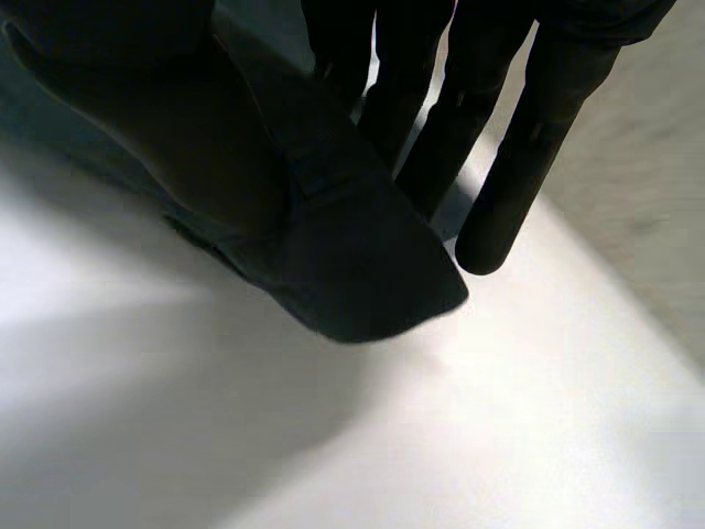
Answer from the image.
Where along the depth axis is the spot at pixel x=461, y=430, counting from the camera (cm)? Leave out the unit. -> 18
Estimate how far from the lens the spot at pixel x=640, y=110 is. Report lengths in cm. Leave out the unit. -> 58
is the spot at pixel x=644, y=111 nearer to camera compared to the spot at pixel x=452, y=465 -> nope
Which is closer: the spot at pixel x=686, y=436, the spot at pixel x=376, y=357? -> spot at pixel x=376, y=357
Along the viewing direction, how far away is the spot at pixel x=507, y=408 (cm)? Leave out the unit. -> 20
